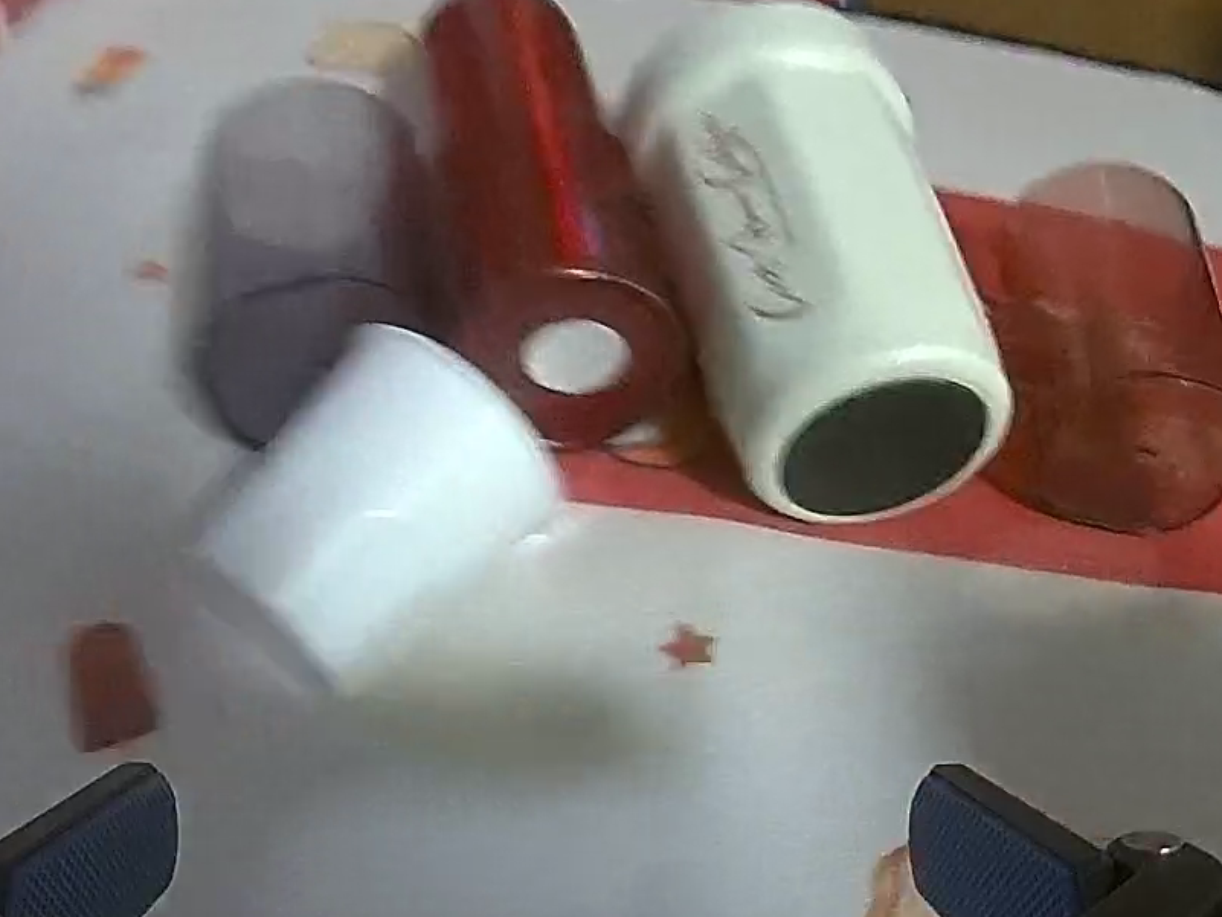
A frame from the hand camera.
the white cup at (409, 472)_width: 0.070m
depth at the white cup at (409, 472): 0.242m
the red tumbler at (562, 286) depth from viewpoint: 0.281m
